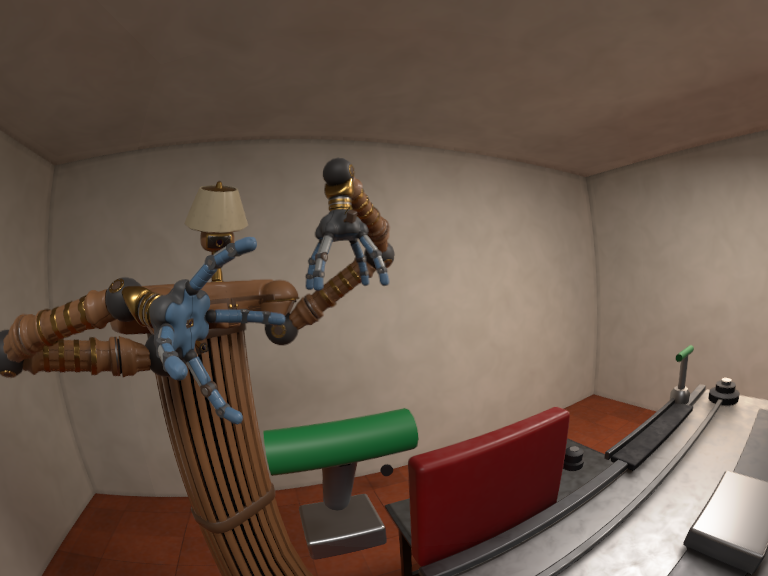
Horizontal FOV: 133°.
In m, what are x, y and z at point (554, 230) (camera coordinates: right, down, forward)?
(2.129, -0.718, 3.711)

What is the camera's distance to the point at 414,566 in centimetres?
164.1

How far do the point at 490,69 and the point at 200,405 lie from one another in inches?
91.76

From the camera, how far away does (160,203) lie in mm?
2272

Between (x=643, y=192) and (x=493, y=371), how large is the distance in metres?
2.96

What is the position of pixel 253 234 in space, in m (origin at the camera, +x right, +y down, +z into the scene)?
(-1.077, -0.442, 2.560)

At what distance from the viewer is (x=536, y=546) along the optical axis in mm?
548

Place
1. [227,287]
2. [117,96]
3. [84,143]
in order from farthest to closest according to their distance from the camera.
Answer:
[84,143], [117,96], [227,287]

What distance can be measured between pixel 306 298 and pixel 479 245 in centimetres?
253.9

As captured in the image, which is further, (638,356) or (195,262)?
(638,356)

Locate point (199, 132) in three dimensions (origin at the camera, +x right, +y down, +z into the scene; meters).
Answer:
(-1.498, -1.263, 2.190)

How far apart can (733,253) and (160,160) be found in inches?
223.74

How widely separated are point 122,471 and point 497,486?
3.34 metres

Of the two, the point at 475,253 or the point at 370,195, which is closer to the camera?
the point at 370,195

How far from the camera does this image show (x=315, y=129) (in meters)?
2.52

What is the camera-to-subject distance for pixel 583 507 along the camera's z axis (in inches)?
25.05

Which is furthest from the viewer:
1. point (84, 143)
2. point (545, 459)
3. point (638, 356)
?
point (638, 356)

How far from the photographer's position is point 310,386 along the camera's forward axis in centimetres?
272.4

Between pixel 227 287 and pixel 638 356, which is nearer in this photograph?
pixel 227 287

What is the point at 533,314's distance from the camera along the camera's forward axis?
357.6 cm

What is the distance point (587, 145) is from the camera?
284.5 centimetres

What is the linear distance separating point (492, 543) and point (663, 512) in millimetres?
484

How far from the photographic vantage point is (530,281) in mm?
3555
